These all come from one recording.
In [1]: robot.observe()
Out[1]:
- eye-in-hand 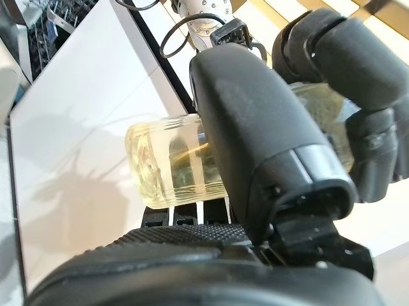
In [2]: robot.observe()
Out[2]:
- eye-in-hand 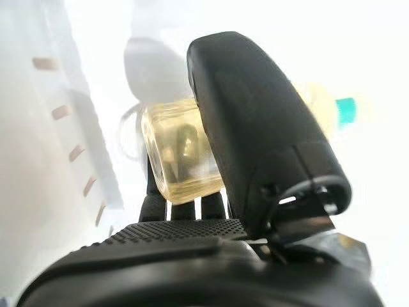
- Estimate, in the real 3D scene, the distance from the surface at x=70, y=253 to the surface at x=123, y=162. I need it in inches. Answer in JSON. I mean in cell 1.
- {"value_in": 12.4}
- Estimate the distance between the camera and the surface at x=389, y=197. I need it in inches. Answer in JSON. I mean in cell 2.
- {"value_in": 9.4}
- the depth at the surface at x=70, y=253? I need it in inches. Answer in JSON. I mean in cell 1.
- {"value_in": 21.2}
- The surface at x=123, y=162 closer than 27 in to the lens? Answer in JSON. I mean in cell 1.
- {"value": true}
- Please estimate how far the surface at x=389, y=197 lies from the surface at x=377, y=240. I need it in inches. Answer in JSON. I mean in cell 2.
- {"value_in": 2.6}
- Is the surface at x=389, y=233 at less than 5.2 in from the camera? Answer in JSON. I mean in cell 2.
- {"value": false}
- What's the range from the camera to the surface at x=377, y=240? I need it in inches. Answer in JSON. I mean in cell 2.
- {"value_in": 10.2}
